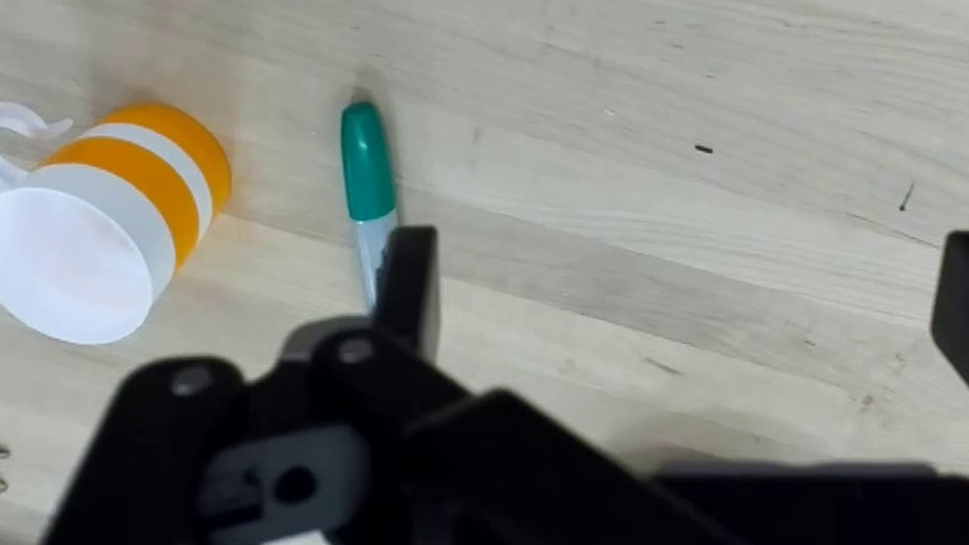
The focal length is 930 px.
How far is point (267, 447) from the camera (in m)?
0.11
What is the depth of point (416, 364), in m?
0.11
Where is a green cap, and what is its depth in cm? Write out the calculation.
Position in the image: (368, 175)
Endpoints: (357, 103), (373, 219)
Span in pixels = √((373 − 357)² + (219 − 103)²) = 117 px
Actual span ≈ 5.2 cm
Depth = focal length × actual span / span in pixels = 930 × 5.2 / 117 = 41.3 cm
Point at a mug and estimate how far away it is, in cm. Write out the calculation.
Position in the image: (92, 223)
Endpoints: (93, 343), (95, 125)
Span in pixels = √((95 − 93)² + (343 − 125)²) = 218 px
Actual span ≈ 8.8 cm
Depth = focal length × actual span / span in pixels = 930 × 8.8 / 218 = 37.5 cm
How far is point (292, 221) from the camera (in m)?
0.43
